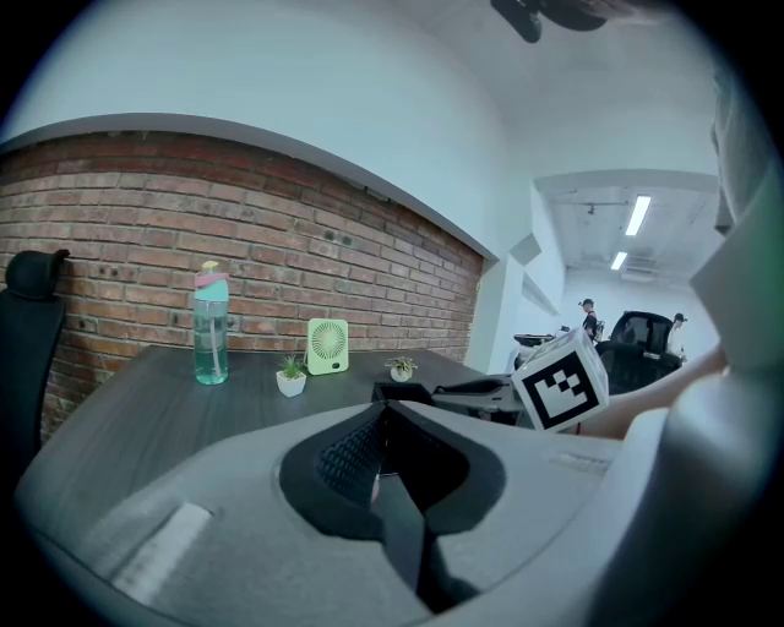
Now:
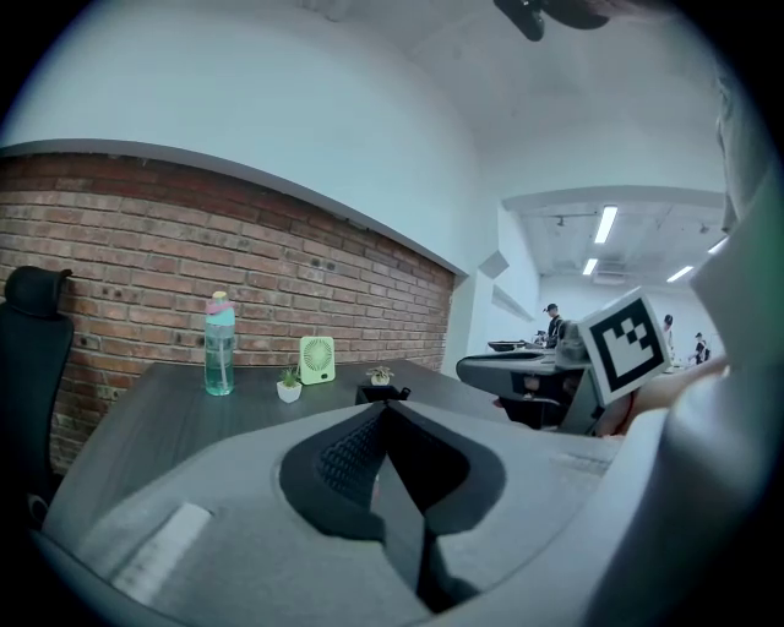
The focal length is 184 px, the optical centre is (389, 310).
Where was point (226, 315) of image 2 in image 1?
[217, 288]
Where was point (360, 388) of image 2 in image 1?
[376, 383]
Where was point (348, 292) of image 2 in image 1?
[366, 270]
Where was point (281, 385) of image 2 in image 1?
[281, 375]
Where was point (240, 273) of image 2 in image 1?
[243, 246]
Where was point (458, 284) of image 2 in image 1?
[487, 269]
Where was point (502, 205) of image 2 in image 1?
[534, 184]
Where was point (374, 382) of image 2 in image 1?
[393, 375]
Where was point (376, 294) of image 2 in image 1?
[398, 275]
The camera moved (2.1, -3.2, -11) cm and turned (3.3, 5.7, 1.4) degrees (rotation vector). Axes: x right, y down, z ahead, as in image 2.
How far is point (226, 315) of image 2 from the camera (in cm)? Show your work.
In image 1: (217, 288)
Lens distortion: too large to triangulate
Depth ~ 38.2 cm
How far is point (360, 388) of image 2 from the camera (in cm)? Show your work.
In image 1: (376, 383)
Lens distortion: small
Corrected for the turn = (376, 383) rotated by (-3.3, -5.7, -1.4) degrees = (359, 397)
Shift in y = 397 - 388 = 9 px, too small to triangulate
Depth ~ 38.5 cm
